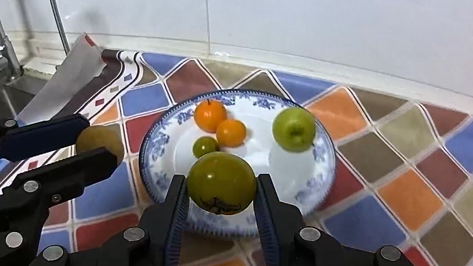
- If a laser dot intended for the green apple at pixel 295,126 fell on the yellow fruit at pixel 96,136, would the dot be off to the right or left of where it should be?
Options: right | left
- left
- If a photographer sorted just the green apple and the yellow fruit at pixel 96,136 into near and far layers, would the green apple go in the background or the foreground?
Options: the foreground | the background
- the background
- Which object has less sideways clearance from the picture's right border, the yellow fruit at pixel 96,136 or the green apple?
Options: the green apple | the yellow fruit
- the green apple
